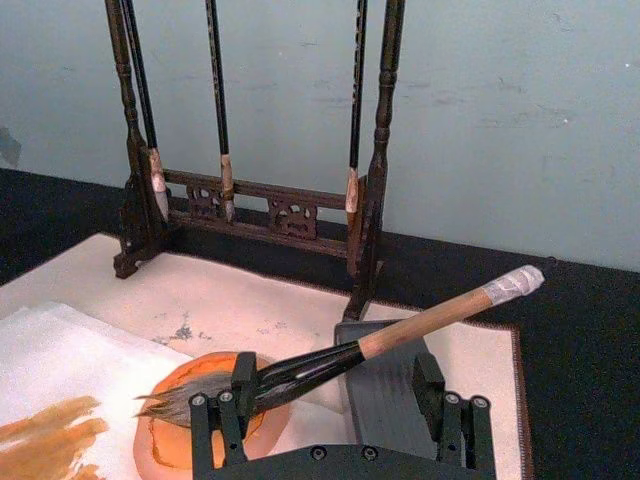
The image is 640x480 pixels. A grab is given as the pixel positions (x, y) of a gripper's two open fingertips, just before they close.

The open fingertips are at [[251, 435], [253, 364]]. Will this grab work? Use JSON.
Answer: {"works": false, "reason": "off_balance"}

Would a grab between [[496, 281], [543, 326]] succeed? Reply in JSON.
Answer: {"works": false, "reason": "off_balance"}

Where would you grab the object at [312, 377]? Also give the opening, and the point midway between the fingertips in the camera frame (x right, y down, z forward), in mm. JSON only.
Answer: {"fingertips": [[418, 307], [458, 358]], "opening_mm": 49, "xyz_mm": [74, 56, 244]}

